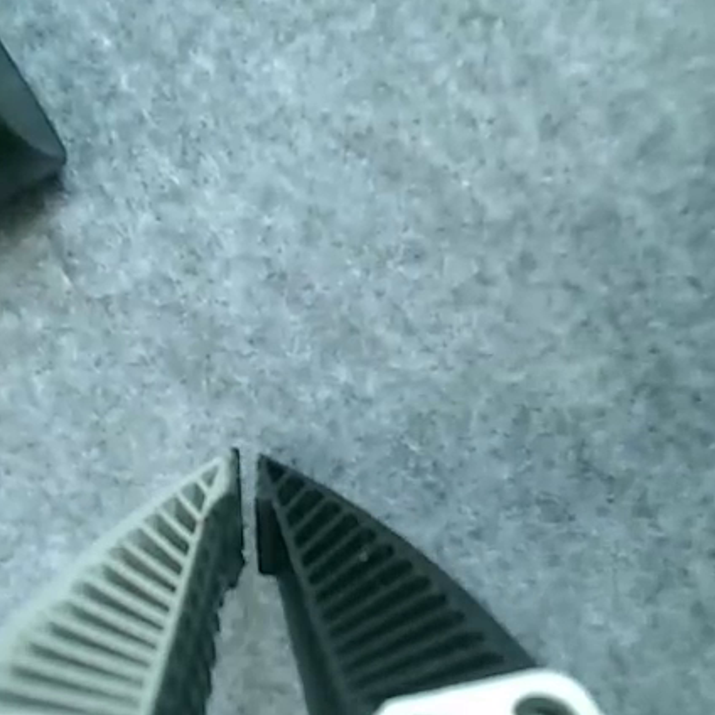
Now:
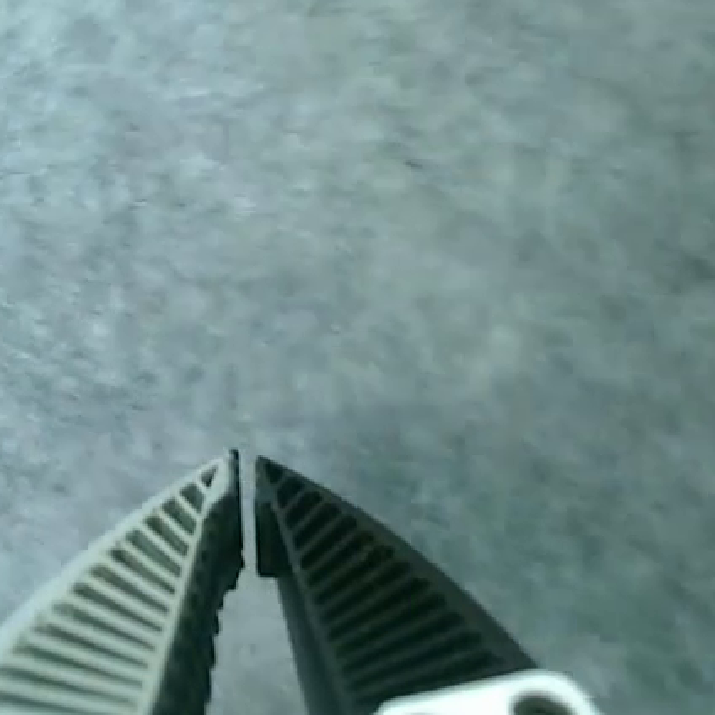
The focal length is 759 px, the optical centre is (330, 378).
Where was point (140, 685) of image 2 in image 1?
on the gripper
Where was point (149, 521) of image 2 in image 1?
on the gripper
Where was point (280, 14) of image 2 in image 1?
out of view
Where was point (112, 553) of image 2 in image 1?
on the gripper
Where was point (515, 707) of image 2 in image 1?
on the gripper
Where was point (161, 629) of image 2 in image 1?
on the gripper
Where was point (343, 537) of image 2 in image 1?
on the gripper
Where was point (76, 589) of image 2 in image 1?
on the gripper
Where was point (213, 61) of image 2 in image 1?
out of view
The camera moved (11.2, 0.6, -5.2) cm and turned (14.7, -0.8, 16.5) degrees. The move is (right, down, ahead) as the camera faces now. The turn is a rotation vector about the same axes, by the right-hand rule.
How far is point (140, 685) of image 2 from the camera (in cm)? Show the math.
Match in image 1: it moves with the camera, so can't triangulate
Depth ≈ 8.2 cm
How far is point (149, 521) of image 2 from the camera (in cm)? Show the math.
Match in image 1: it moves with the camera, so can't triangulate
Depth ≈ 11.0 cm
